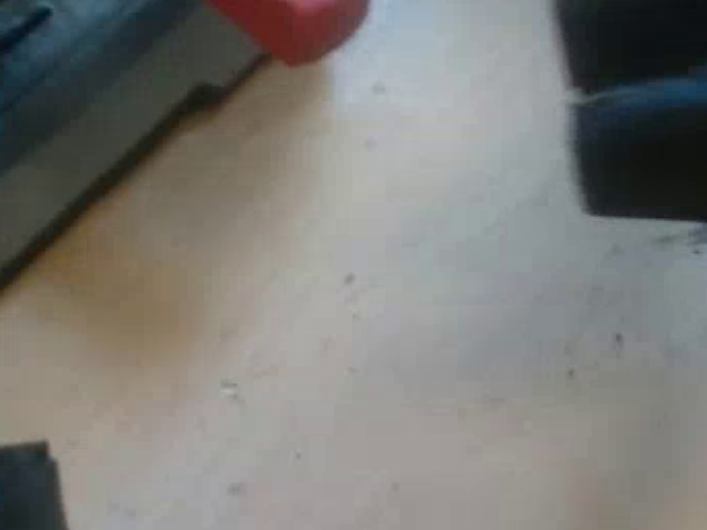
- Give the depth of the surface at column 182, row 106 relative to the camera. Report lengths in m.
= 0.397
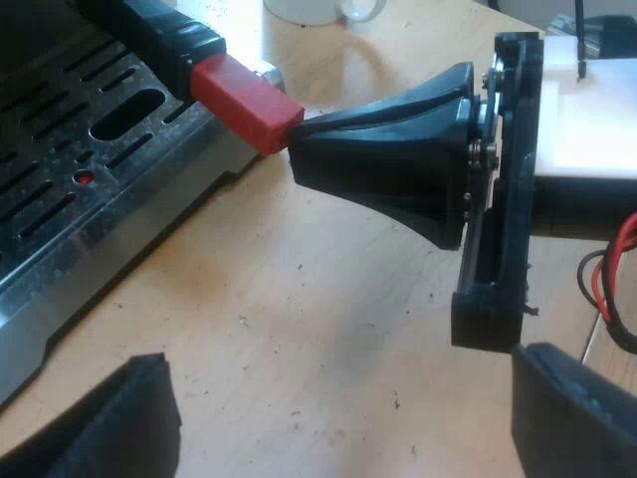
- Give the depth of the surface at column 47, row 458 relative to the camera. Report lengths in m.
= 0.080
